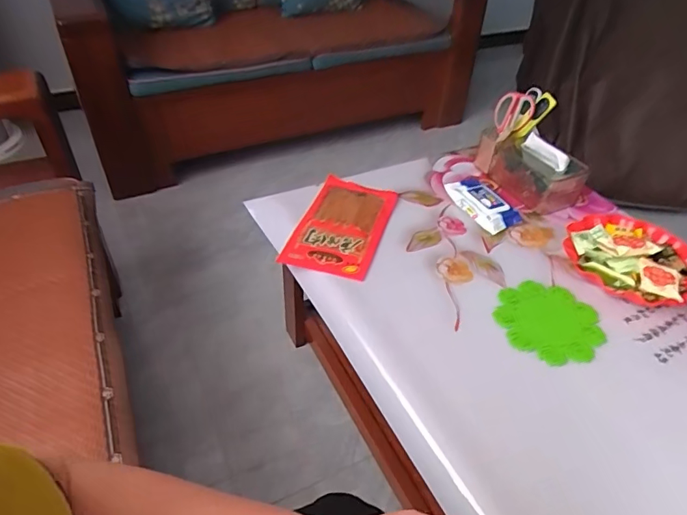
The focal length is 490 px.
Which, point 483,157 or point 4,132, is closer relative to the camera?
point 483,157

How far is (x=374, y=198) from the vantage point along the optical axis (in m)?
1.020

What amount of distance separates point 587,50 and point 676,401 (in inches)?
57.14

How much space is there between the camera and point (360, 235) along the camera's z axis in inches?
36.30

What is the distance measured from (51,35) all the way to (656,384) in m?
1.611

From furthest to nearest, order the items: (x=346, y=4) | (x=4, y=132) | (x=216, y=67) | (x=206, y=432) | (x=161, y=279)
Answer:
(x=346, y=4) > (x=4, y=132) > (x=216, y=67) > (x=161, y=279) > (x=206, y=432)

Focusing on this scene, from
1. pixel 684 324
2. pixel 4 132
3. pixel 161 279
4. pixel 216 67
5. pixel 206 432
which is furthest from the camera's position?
pixel 4 132

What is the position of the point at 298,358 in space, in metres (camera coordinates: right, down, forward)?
(-0.114, 0.254, 1.226)

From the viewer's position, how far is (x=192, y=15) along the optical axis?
1.955 metres

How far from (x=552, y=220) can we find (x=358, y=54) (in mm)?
1092

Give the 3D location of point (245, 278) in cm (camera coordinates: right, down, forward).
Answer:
(-30.4, 6.6, 151.4)

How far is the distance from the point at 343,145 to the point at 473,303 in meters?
1.276

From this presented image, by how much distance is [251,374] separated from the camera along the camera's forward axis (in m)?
1.198

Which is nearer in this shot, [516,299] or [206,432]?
[516,299]

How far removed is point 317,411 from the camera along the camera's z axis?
1.126 meters

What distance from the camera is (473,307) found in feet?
2.668

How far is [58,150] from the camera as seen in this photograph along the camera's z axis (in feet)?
3.532

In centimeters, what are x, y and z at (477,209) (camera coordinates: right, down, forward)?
(27.3, -9.9, 99.7)

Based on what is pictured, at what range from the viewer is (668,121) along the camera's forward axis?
5.371 ft

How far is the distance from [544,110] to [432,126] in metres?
1.124

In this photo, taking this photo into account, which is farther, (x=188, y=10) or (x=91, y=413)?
(x=188, y=10)

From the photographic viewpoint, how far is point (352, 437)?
1.084 m

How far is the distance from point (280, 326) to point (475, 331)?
62.7cm
